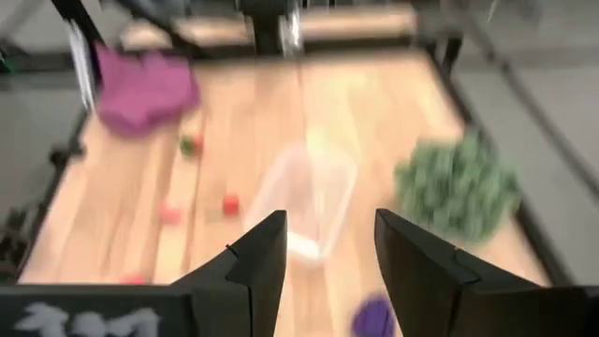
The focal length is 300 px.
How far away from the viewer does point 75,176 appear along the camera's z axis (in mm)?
512

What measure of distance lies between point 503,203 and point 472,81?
6.262 ft

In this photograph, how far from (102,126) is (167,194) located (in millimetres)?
222

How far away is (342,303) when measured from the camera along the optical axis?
39.5 centimetres

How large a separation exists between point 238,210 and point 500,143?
5.518ft

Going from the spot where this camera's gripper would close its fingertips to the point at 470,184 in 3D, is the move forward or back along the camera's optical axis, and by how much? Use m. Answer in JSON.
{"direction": "forward", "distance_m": 0.239}

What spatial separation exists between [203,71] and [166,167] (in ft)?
0.87

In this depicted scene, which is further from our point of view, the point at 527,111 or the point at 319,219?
the point at 527,111

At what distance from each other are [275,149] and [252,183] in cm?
8.1

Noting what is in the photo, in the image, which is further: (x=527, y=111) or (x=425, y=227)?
(x=527, y=111)

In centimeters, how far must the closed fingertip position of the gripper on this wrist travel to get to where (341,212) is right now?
36.1

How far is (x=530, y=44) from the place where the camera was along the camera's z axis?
2195 mm

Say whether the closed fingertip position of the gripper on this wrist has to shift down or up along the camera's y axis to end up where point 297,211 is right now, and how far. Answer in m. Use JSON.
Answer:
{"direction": "down", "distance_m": 0.045}

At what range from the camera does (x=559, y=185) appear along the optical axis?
1.49m

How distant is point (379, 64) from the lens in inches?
26.93

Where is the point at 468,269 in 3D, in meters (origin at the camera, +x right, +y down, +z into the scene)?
(0.035, 0.021, 0.063)

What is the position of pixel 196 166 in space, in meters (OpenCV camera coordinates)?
(-0.182, -0.007, 0.522)

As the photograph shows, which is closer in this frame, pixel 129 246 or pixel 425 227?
pixel 425 227

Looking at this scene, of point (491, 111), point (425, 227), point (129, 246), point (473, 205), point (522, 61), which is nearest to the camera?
point (473, 205)

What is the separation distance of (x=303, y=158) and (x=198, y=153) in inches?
7.37

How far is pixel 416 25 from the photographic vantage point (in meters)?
0.75

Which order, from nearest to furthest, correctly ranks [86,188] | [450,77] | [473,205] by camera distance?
[473,205]
[86,188]
[450,77]

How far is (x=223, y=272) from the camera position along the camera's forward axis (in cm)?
6.2

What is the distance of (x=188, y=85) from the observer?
0.60 metres

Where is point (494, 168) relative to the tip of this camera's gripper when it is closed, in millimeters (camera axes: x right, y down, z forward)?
(221, -20, 250)

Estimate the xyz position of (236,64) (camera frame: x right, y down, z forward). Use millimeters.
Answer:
(-148, -242, 688)

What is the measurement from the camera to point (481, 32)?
229.6cm
